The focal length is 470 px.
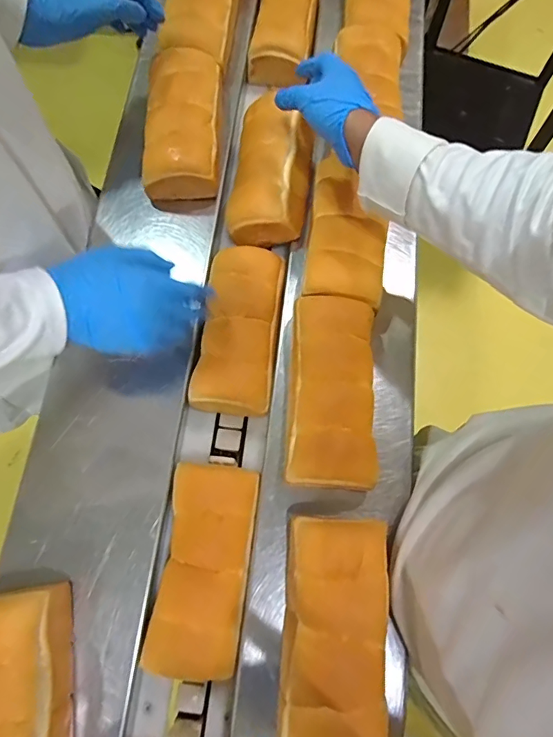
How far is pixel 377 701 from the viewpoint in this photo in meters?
0.380

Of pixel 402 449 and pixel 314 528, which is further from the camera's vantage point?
pixel 402 449

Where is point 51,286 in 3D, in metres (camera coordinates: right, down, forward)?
(-0.195, -0.071, 0.406)

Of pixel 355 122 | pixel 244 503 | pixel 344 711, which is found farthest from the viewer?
pixel 244 503

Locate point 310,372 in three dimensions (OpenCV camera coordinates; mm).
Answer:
(33, 4, 458)

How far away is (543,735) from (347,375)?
0.290 meters

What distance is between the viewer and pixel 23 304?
0.386 m

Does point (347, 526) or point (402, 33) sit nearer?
point (347, 526)

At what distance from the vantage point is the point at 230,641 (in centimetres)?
44.8

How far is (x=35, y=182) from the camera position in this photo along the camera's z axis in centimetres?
42.3

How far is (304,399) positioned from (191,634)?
0.240m

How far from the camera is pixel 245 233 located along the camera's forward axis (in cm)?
56.6

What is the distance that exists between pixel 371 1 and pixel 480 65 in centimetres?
113.9

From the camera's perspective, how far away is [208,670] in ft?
1.421

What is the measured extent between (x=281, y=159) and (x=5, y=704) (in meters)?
0.588

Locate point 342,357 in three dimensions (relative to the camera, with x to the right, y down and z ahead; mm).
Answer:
(65, -11, 462)

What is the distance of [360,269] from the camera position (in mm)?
511

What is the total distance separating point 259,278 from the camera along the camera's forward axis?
1.774 feet

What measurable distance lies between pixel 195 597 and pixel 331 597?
0.134 meters

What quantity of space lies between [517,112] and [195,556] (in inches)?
67.98

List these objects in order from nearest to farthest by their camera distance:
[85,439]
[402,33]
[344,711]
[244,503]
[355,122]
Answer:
1. [344,711]
2. [355,122]
3. [244,503]
4. [402,33]
5. [85,439]

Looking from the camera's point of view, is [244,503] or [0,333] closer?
[0,333]

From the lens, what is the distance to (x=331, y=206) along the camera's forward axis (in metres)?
0.524
